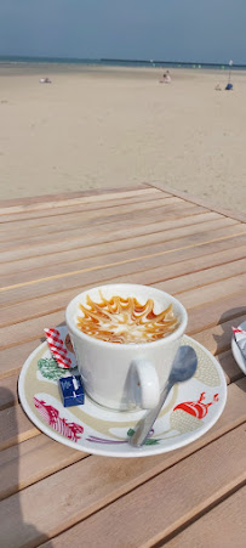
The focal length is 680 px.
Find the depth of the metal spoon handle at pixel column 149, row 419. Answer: 50 cm.
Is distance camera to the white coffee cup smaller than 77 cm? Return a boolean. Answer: True
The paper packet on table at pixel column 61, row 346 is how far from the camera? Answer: 59 cm.
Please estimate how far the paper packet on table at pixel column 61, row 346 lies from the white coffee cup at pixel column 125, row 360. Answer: 11 cm.
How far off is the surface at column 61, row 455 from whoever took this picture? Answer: 51 cm.
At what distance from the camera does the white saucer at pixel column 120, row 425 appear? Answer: 51 cm.
